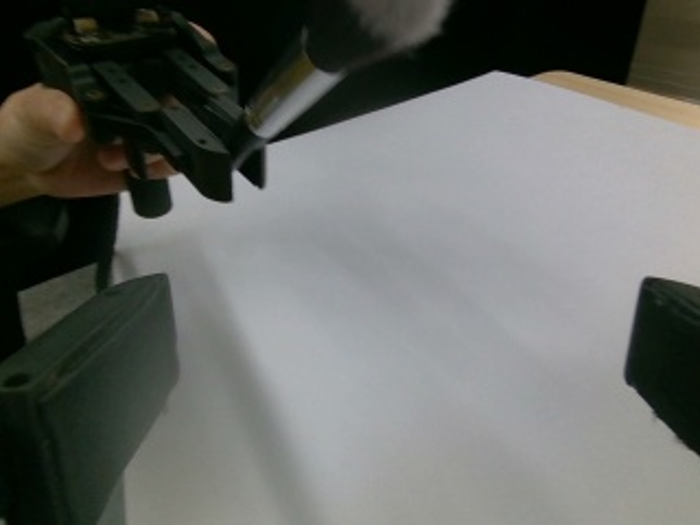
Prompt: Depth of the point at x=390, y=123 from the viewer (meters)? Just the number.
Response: 0.53

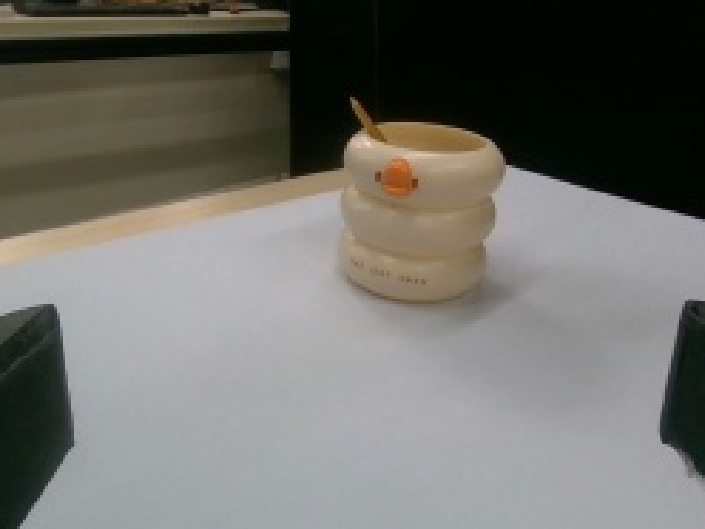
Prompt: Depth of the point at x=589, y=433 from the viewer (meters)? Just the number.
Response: 0.30

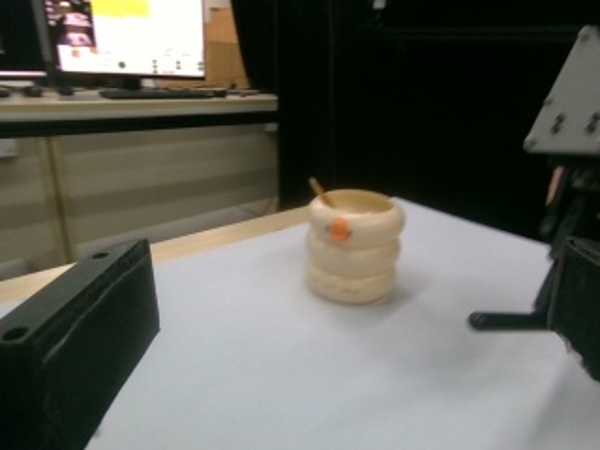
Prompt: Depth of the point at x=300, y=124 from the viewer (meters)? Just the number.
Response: 1.53

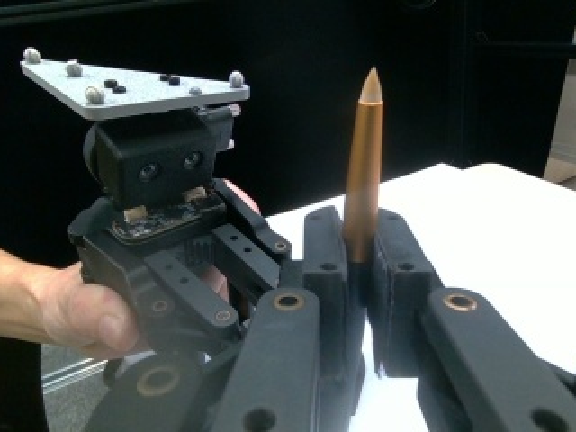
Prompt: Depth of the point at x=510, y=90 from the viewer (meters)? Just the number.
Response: 1.21

